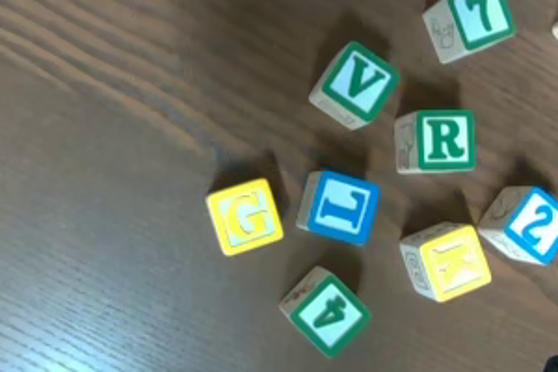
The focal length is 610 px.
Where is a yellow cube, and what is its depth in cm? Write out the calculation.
Location: (246, 218)
Endpoints: (214, 227), (275, 206)
Size in pixels = √((275 - 214)² + (227 - 206)²) = 65 px
Physical size ≈ 3.1 cm
Distance from the camera = focal length · physical size / size in pixels = 610 · 3.1 / 65 = 29.1 cm
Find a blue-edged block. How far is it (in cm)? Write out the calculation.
Location: (341, 198)
Endpoints: (304, 197), (374, 216)
Size in pixels = √((374 - 304)² + (216 - 197)²) = 73 px
Physical size ≈ 3.5 cm
Distance from the camera = focal length · physical size / size in pixels = 610 · 3.5 / 73 = 29.2 cm
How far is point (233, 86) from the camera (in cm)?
31.6
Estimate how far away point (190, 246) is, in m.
0.31
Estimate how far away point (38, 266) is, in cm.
30.3
